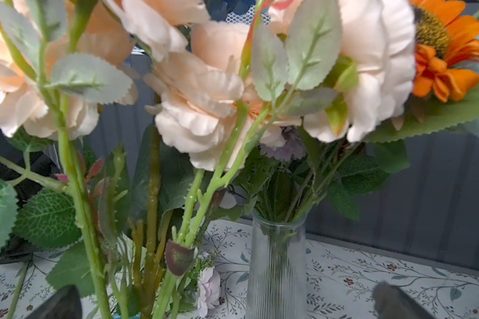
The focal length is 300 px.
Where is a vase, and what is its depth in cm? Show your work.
Pixel: (275, 315)
Opposite edges: (247, 290), (306, 294)
Size in pixels = √((306 - 247)² + (294 - 290)²) = 59 px
Physical size ≈ 7.5 cm
Depth = focal length · physical size / size in pixels = 300 · 7.5 / 59 = 38.1 cm
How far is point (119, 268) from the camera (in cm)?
18.0
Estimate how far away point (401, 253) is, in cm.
57.7
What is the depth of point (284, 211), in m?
0.344
